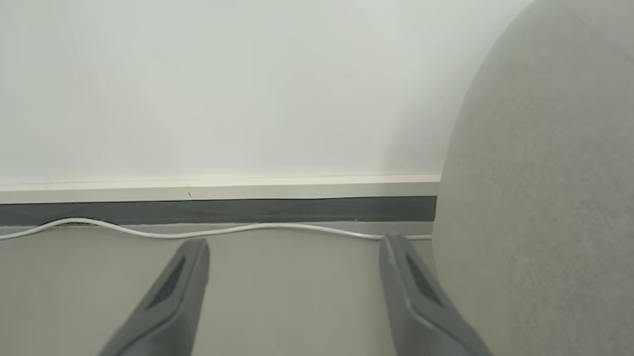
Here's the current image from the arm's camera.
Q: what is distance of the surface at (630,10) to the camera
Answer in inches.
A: 8 in
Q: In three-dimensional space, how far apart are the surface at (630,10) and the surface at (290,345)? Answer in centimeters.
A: 39 cm
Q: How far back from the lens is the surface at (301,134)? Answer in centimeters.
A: 53 cm
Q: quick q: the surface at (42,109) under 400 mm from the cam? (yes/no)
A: no
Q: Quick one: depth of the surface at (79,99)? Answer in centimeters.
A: 51 cm
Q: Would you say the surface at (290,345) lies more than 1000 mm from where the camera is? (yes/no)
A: no
